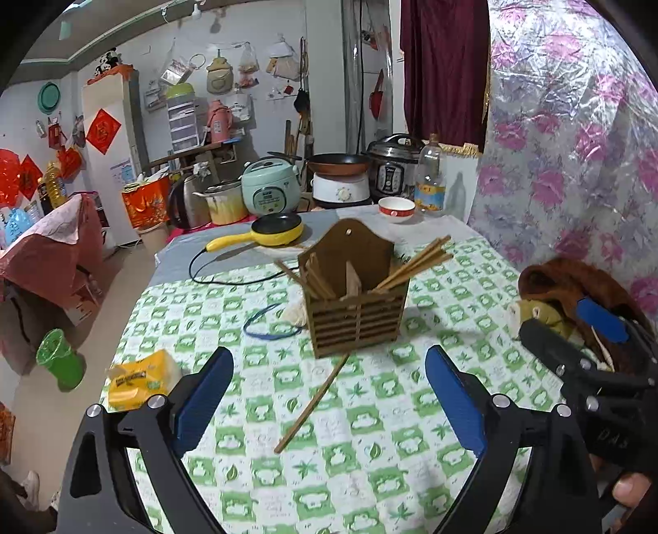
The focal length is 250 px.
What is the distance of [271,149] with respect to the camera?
212.7cm

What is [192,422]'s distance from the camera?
0.073 meters

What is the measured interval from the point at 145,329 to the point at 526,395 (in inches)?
28.92

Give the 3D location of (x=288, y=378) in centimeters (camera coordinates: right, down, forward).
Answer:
(-6.3, 14.9, 35.7)

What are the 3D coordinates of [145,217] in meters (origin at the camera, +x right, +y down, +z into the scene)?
(-1.398, -0.475, 1.495)

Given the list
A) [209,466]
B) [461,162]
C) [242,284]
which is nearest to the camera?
[209,466]

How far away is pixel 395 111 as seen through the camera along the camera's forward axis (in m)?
1.121

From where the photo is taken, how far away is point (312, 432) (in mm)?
289

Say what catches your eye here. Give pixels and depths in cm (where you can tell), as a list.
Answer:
- blue band (267, 324)
- yellow pan (275, 231): 66.5 cm
- yellow tissue pack (139, 379): 26.3 cm
- brown wooden utensil holder (356, 309): 34.7 cm
- bowl (395, 207): 77.2 cm
- green-checked tablecloth (370, 452): 26.3 cm

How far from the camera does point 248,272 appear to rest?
0.584m

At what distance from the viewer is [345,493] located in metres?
0.219

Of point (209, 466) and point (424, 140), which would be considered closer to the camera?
point (209, 466)

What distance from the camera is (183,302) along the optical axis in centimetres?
49.8

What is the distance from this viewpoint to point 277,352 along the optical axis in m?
0.397

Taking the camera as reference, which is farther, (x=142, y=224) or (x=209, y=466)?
(x=142, y=224)

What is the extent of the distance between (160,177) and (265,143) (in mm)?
1065

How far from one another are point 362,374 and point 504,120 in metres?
0.755

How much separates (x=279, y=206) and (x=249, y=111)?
1.663m
